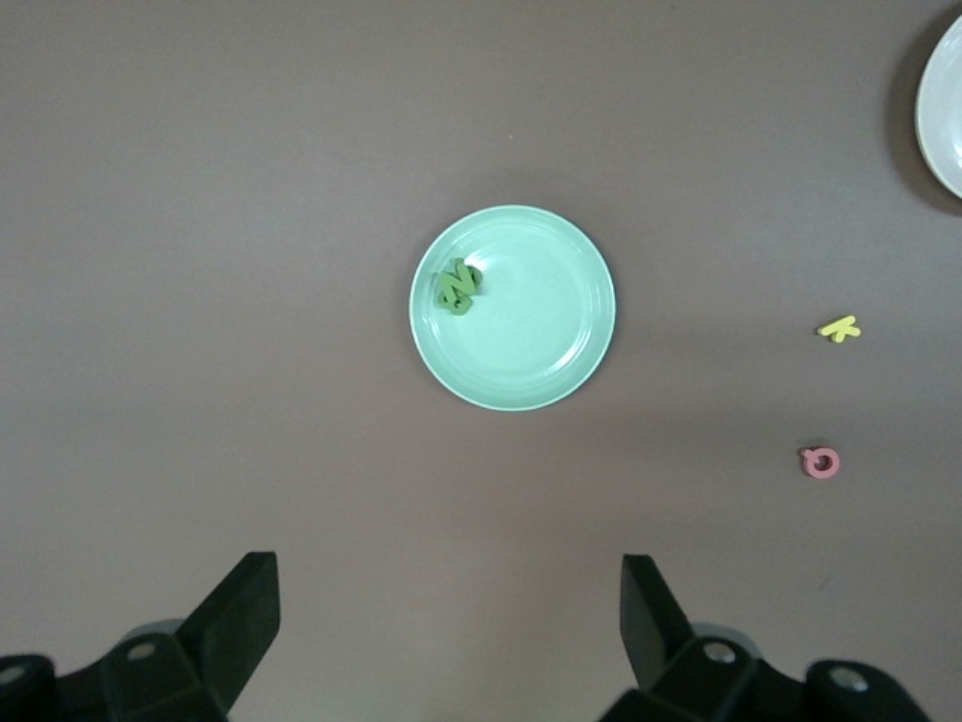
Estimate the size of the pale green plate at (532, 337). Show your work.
Actual span ≈ 20.0 cm
Edge pixels: (409, 308), (615, 308)
Span in the image = 615 - 409 = 206 px
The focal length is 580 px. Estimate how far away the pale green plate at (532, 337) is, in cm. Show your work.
Distance = focal length · actual span / span in the image = 580 · 20.0 / 206 = 56.3 cm
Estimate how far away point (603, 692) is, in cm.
65.6
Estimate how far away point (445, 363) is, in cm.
59.1
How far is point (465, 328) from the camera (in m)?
0.59
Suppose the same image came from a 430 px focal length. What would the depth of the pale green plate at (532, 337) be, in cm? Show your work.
Distance = focal length · actual span / span in the image = 430 · 20.0 / 206 = 41.7 cm
